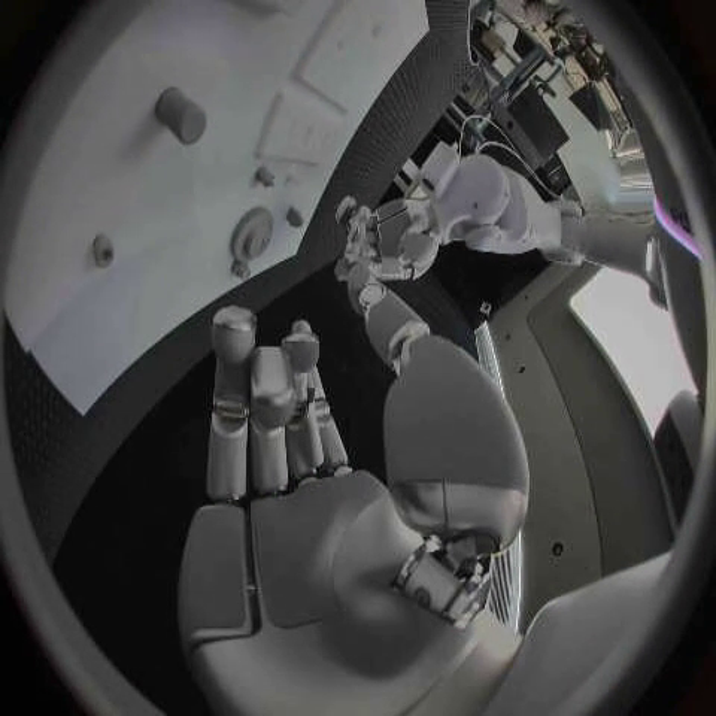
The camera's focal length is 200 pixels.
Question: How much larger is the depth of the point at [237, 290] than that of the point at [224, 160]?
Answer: 168mm.

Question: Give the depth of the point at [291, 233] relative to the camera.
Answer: 308mm.

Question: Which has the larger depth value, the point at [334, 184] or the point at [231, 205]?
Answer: The point at [334, 184].

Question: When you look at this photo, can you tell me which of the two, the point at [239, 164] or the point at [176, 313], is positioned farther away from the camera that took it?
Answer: The point at [176, 313].

